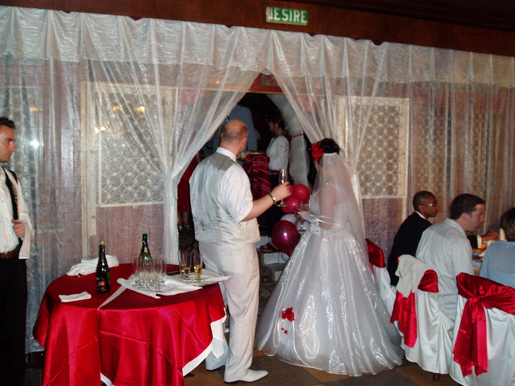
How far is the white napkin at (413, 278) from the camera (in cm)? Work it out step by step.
Edges: (420, 260), (398, 292)
Actual size ≈ 27.0 cm
Apparent size = √((420 − 398)² + (292 − 260)²) = 39 px
Focal length ≈ 420 px
Distance = focal length × actual size / apparent size = 420 × 27.0 / 39 = 290.8 cm
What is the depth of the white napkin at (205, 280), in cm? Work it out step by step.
Edges: (168, 275), (229, 277)
Actual size ≈ 37.1 cm
Apparent size = √((229 − 168)² + (277 − 275)²) = 61 px
Distance = focal length × actual size / apparent size = 420 × 37.1 / 61 = 255.4 cm
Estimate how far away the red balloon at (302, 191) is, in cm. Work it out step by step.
Edges: (301, 183), (301, 201)
Actual size ≈ 18.4 cm
Apparent size = 201 − 183 = 18 px
Distance = focal length × actual size / apparent size = 420 × 18.4 / 18 = 429.3 cm
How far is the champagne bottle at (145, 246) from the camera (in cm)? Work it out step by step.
Edges: (142, 234), (147, 260)
Actual size ≈ 17.5 cm
Apparent size = √((147 − 142)² + (260 − 234)²) = 26 px
Distance = focal length × actual size / apparent size = 420 × 17.5 / 26 = 282.7 cm
